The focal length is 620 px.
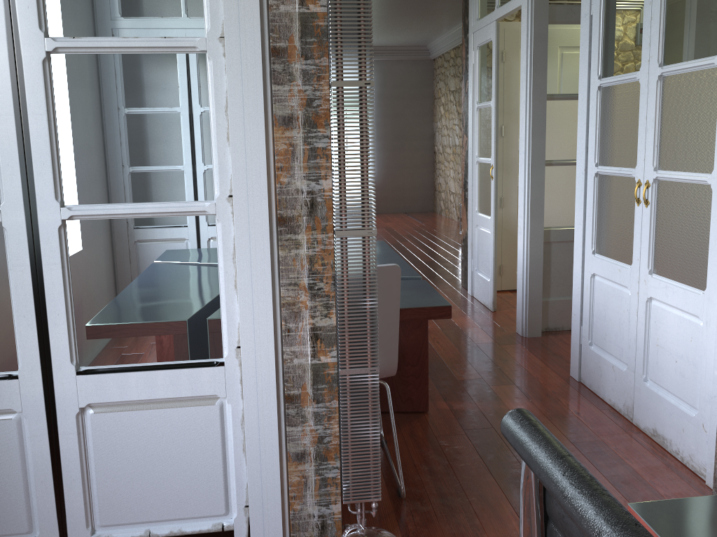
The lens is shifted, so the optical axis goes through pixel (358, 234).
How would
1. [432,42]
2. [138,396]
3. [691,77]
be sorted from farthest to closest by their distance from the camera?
1. [432,42]
2. [691,77]
3. [138,396]

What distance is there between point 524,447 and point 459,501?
1.83 metres

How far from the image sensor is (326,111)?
166cm

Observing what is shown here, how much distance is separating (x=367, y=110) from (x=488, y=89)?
3.34 m

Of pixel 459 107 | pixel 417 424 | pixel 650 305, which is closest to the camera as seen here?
pixel 650 305

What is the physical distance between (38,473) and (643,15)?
9.29 feet

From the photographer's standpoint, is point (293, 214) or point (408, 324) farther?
point (408, 324)

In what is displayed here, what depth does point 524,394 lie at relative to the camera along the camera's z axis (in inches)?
128

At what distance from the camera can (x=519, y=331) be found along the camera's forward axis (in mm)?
4243

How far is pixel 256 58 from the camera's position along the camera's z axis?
64.1 inches

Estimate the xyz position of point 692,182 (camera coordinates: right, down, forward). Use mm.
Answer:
(1309, -200, 2426)

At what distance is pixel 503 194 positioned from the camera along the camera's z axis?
5.32 m

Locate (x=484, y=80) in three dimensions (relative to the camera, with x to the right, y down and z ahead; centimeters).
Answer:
(98, -119, 482)

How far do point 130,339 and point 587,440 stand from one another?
2040 millimetres

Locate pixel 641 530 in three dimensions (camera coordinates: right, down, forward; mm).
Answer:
(226, 236, 494)

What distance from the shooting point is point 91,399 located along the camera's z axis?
171 centimetres

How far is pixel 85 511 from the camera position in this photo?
176 centimetres

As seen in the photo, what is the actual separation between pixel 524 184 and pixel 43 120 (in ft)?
10.2

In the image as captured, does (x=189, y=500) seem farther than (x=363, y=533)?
Yes

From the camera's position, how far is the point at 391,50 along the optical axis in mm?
11088

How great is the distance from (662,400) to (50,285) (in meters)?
2.42

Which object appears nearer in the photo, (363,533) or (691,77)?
(363,533)

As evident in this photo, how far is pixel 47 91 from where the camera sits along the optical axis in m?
1.59
